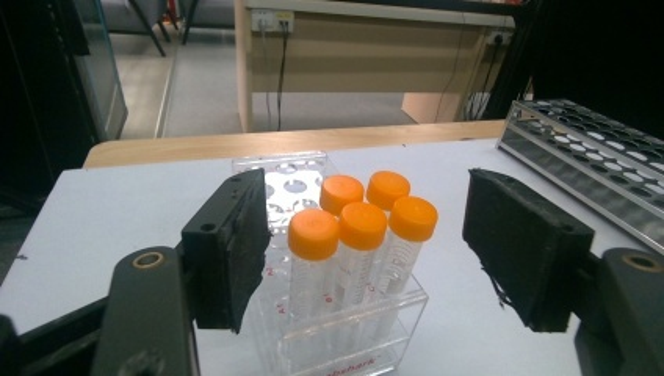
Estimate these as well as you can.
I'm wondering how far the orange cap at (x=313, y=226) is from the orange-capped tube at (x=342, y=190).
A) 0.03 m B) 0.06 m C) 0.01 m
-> A)
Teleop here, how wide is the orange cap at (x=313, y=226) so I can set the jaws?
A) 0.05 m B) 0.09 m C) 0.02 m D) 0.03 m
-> C)
